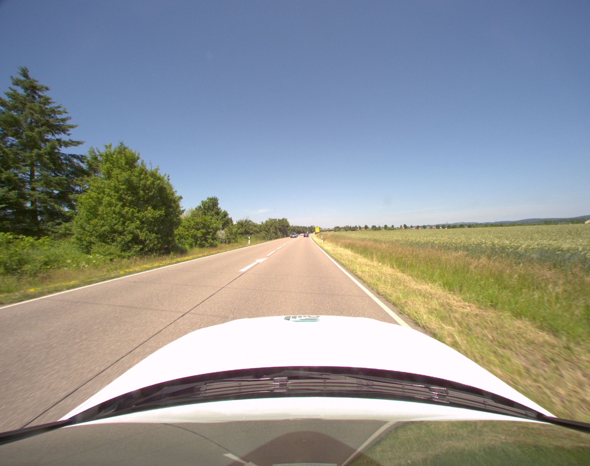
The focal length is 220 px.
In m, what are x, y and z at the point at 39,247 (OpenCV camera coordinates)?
(-11.30, 0.69, 9.60)

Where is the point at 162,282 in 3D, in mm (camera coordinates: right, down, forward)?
(-4313, 1581, 6951)

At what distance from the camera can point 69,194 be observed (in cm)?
1803

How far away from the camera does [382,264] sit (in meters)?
10.9

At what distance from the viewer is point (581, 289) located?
446 centimetres

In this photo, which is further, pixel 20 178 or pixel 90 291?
pixel 20 178

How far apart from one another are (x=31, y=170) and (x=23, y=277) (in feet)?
48.1

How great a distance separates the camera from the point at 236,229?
35501mm

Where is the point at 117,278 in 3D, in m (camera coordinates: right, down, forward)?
(-6.33, 1.61, 7.69)

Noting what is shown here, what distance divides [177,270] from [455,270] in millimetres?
10516

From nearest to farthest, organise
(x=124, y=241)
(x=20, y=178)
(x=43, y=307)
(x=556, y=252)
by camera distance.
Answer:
(x=43, y=307)
(x=556, y=252)
(x=124, y=241)
(x=20, y=178)

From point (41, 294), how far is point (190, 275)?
3619 millimetres

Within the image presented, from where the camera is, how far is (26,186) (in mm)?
16024

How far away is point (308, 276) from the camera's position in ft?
25.4

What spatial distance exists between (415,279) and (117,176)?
683 inches

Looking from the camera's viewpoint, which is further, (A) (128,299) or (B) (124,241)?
(B) (124,241)

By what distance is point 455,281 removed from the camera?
6.07 meters

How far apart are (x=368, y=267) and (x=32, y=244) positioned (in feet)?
47.2

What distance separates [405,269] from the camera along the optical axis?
28.7 feet

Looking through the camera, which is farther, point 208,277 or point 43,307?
point 208,277

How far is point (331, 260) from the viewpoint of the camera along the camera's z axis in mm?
12013

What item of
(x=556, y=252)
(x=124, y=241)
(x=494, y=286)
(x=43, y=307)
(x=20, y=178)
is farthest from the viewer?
(x=20, y=178)

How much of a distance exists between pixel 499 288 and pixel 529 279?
120 centimetres
